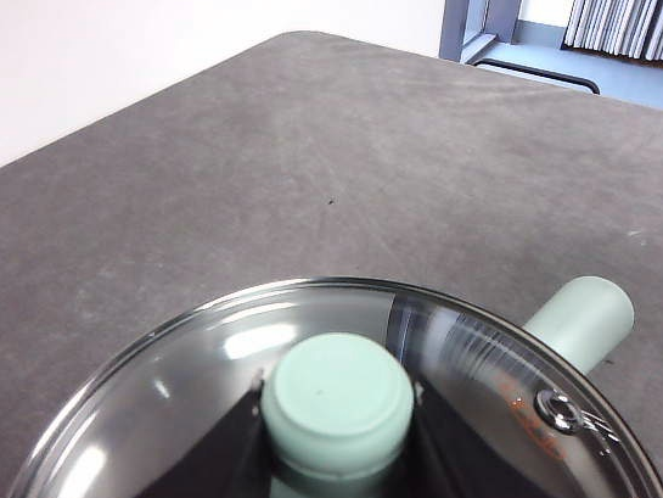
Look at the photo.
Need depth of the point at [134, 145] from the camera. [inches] About 22.0 in from the camera.
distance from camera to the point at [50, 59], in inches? Looks like 20.9 in.
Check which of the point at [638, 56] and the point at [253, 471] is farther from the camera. The point at [638, 56] is the more distant one.
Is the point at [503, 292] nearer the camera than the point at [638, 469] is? no
